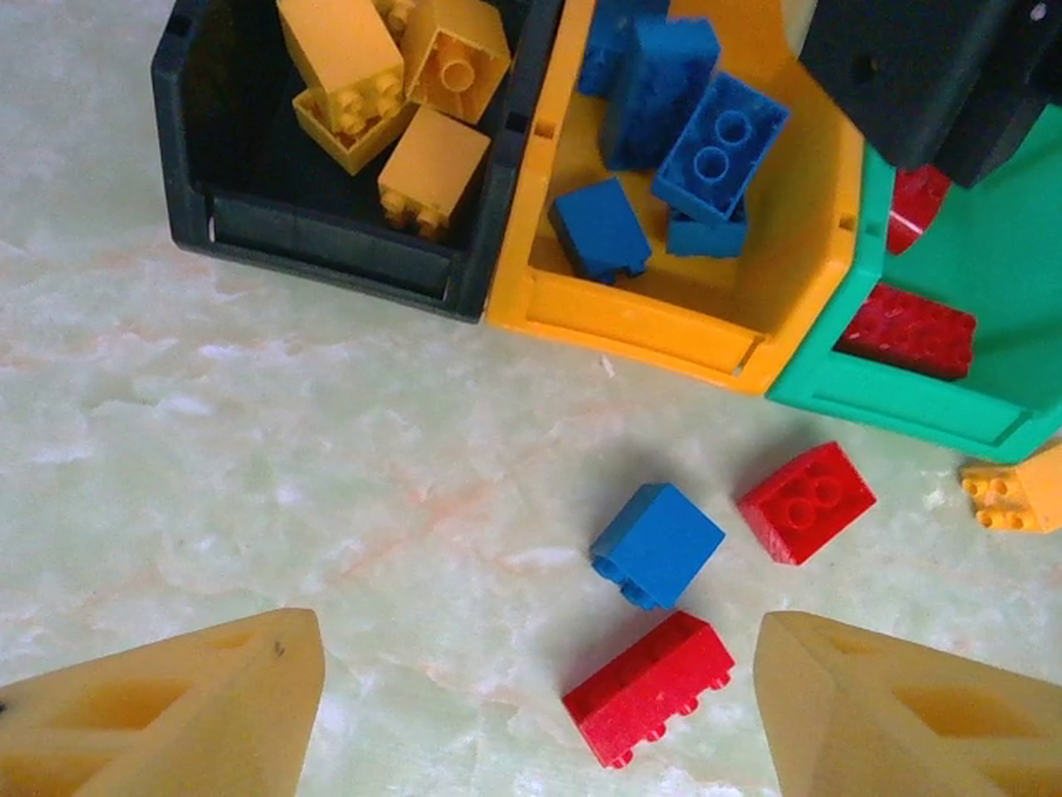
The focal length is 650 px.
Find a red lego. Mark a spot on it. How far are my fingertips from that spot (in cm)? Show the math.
Where the fingertips would meet: at (538, 602), depth ≈ 9.5 cm
Red lego: at (621, 706), depth ≈ 24.1 cm
Forward = object depth - fingertip depth = 24.1 - 9.5 = 14.6 cm
Right of the fingertips ≈ 3.3 cm
Down from the fingertips ≈ 8.5 cm
Straight-line distance = sqrt(forward^2 + right^2 + down^2) = sqrt(14.6^2 + 3.3^2 + 8.5^2) = 17.2 cm
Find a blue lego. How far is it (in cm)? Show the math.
Pixel: (651, 552)
Edges: (620, 589), (693, 503)
Span in the image = sqrt((693 - 620)^2 + (589 - 503)^2) = 113 px
Physical span ≈ 4.7 cm
Distance = focal length * physical span / span in the image = 650 * 4.7 / 113 = 27.0 cm
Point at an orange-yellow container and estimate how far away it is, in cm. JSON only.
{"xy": [757, 299], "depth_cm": 27.6}
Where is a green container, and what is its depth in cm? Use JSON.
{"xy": [986, 258], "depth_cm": 31.7}
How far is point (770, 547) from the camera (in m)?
0.282
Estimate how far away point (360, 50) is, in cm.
23.8
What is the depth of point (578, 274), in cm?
29.1
